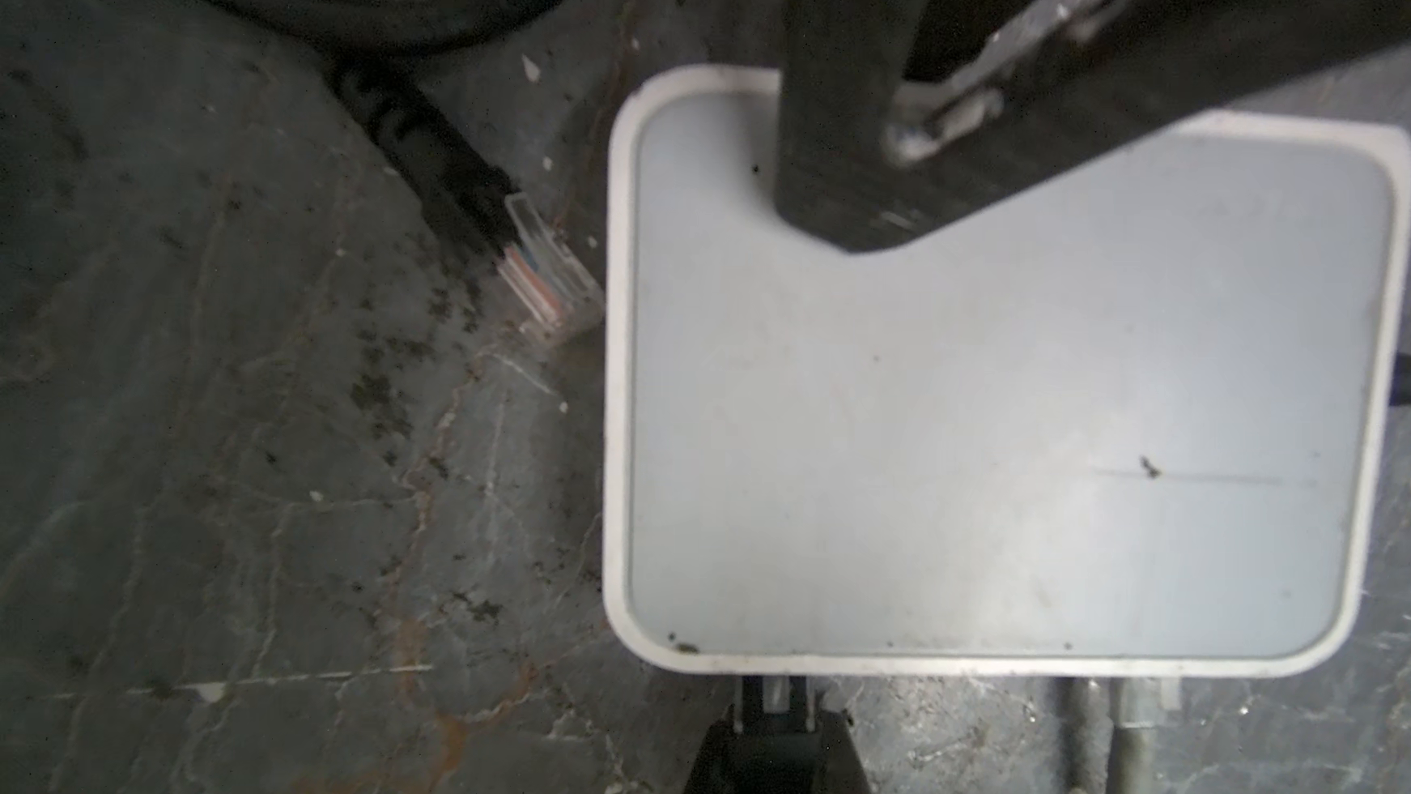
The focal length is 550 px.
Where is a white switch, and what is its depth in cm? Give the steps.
Pixel: (992, 437)
Endpoints: (606, 360), (1384, 430)
Size in the image = sqrt((1384 - 606)^2 + (430 - 360)^2) = 781 px
Physical size ≈ 11.4 cm
Depth = focal length * physical size / size in the image = 550 * 11.4 / 781 = 8.0 cm
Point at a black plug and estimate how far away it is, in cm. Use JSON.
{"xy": [772, 769], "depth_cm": 8.2}
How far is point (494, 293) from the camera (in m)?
0.086
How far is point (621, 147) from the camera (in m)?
0.069
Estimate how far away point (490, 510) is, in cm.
9.0
